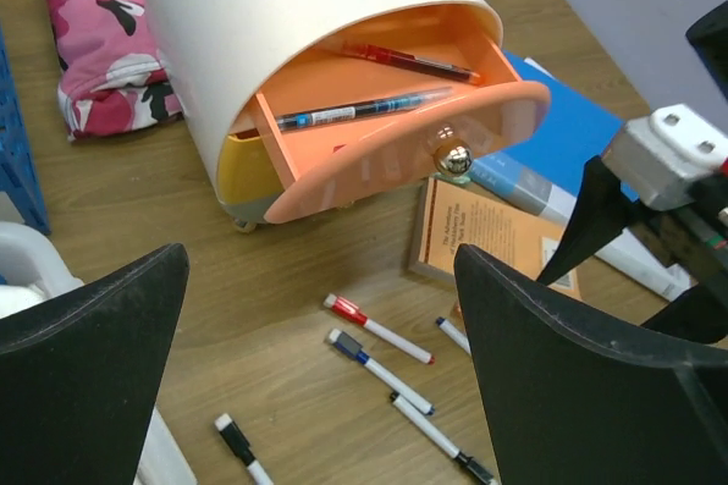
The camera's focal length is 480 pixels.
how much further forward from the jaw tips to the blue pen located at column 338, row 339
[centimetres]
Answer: 9 cm.
